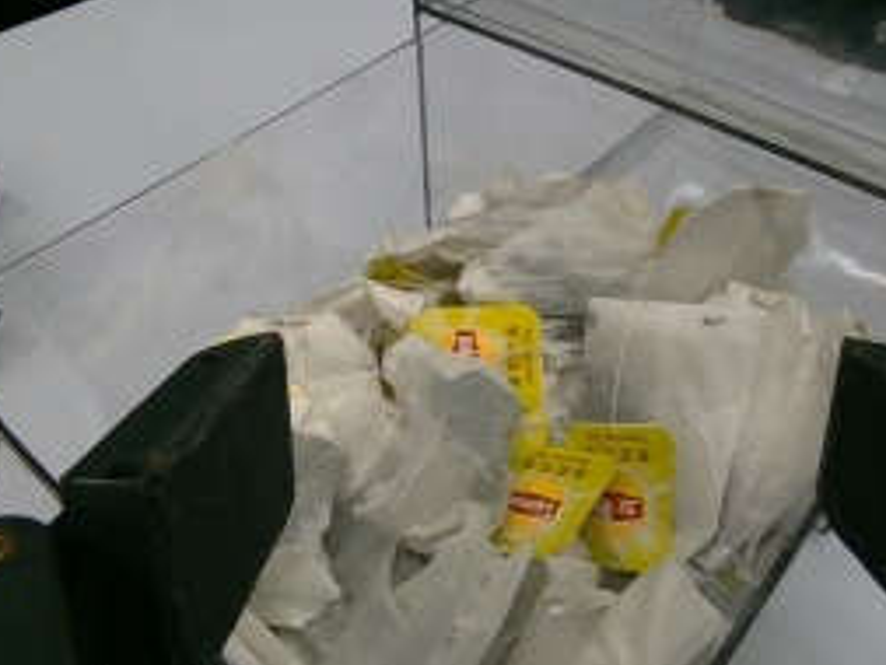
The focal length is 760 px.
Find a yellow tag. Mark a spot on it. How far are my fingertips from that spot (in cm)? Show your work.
Where the fingertips would meet: pixel (552, 400), depth ~ 11.2 cm
Yellow tag: pixel (632, 523), depth ~ 17.0 cm
Ahead = object depth - fingertip depth = 17.0 - 11.2 = 5.8 cm
Right of the fingertips ~ 2.2 cm
Down from the fingertips ~ 3.1 cm
Distance = sqrt(ahead**2 + right**2 + down**2) = sqrt(5.8**2 + 2.2**2 + 3.1**2) = 6.9 cm
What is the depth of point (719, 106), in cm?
16.1
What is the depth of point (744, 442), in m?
0.166
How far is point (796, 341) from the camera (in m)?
0.165
